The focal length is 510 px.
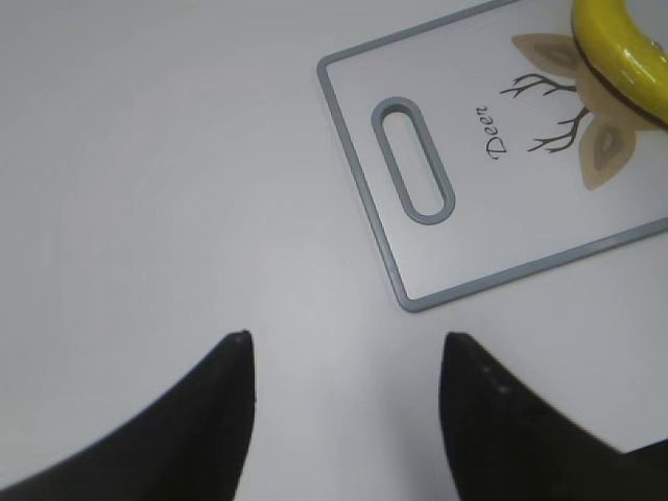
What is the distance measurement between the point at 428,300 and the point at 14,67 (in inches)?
16.54

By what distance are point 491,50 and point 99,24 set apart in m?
0.35

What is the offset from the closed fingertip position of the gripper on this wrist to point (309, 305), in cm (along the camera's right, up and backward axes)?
(-2.3, -2.1, -26.6)

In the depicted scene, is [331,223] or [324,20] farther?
[324,20]

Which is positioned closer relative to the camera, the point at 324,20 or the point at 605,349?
the point at 605,349

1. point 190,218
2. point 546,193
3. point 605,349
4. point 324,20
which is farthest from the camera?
point 324,20

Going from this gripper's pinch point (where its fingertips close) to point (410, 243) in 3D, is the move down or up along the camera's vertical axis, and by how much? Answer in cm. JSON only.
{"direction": "up", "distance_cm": 2.6}

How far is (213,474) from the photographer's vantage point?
0.295 feet

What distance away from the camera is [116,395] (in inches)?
15.07

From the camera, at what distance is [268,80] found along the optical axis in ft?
1.44

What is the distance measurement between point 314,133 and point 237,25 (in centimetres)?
12.7

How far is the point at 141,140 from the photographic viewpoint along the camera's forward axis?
1.426ft

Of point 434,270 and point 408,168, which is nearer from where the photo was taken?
point 434,270

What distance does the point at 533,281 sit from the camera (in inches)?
14.78

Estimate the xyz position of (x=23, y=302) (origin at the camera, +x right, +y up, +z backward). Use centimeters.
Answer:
(-24.7, -5.3, -40.8)

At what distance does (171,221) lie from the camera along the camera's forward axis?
1.356 feet

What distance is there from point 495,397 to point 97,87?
46.2 centimetres

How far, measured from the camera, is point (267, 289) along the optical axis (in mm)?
392

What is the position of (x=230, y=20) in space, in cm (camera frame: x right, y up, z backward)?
(-9.5, 19.0, -45.8)

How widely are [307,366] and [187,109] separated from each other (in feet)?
0.78

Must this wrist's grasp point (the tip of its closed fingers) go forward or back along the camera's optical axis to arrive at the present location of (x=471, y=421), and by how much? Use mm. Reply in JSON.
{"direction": "back", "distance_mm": 24}

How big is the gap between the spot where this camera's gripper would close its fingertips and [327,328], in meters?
0.26

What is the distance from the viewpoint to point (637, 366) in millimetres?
355

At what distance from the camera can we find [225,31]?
45.5cm

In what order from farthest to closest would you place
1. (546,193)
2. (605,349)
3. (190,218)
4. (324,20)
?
(324,20), (190,218), (546,193), (605,349)

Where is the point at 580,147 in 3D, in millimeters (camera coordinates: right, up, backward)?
(184, 66, -391)

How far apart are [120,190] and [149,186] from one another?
0.081 feet
